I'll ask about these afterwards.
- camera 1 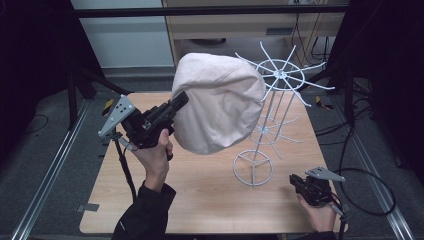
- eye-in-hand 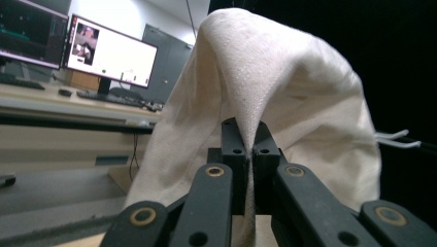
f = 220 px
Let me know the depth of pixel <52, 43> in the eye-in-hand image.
1.42 m
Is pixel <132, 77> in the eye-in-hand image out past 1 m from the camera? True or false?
true
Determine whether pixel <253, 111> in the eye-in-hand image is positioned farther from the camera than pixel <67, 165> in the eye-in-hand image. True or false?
false
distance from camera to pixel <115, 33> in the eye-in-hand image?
1.66 m
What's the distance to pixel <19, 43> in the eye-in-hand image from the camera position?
1.31 m
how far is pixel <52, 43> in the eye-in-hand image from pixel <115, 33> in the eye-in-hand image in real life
0.41 m
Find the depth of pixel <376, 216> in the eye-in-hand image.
0.05 m
